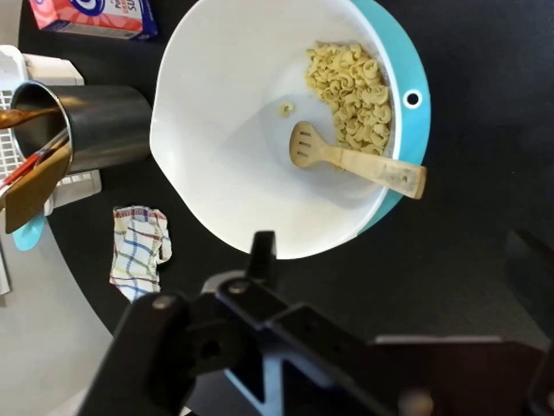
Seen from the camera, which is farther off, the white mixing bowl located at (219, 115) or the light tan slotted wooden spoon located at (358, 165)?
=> white mixing bowl
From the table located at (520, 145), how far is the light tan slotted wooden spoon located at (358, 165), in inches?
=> 7.6
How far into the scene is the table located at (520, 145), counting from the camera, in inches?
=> 17.5
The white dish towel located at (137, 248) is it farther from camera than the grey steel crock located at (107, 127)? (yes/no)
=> Yes.
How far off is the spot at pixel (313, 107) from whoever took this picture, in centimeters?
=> 56.4
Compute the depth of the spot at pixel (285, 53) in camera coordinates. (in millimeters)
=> 536
